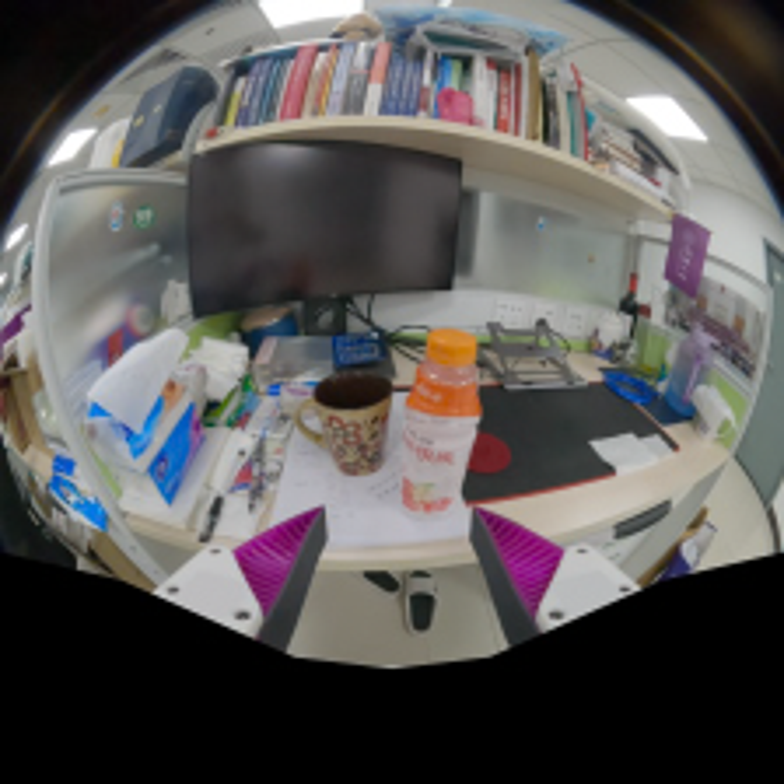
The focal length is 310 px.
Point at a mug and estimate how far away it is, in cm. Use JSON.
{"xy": [351, 418], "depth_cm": 30.3}
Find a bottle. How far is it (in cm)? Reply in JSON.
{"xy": [442, 407], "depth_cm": 22.6}
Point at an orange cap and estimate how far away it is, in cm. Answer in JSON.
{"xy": [446, 348], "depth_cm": 21.8}
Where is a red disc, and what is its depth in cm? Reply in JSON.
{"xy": [491, 456], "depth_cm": 41.1}
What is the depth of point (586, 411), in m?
0.52
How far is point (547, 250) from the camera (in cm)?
70.8
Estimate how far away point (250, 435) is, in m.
0.40
